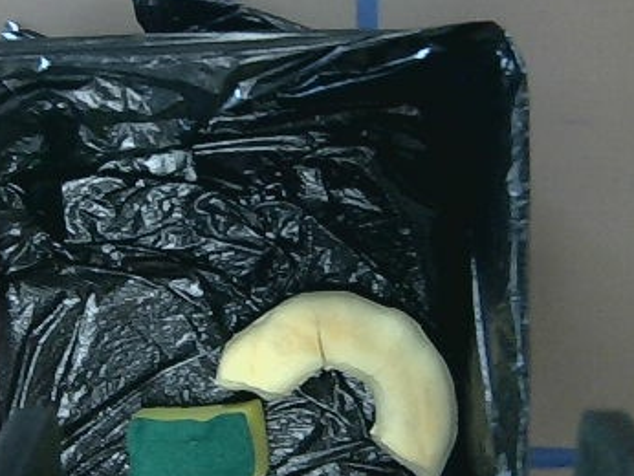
Estimate, in the real 3D scene, the distance from the surface at (222, 205) to the surface at (101, 456).
It's about 12.7cm.
Estimate, in the real 3D scene, the distance from the surface at (557, 218) to the surface at (68, 101).
It's about 22.4cm.
Estimate, in the real 3D scene, the distance from the surface at (312, 378) to the surface at (220, 295).
It's about 5.6cm.
For my depth test, please say which of the surface at (557, 218) and the surface at (68, 101) is the farther object.
The surface at (557, 218), I'd say.
please estimate depth for the surface at (222, 205)
It's 38.7cm away.
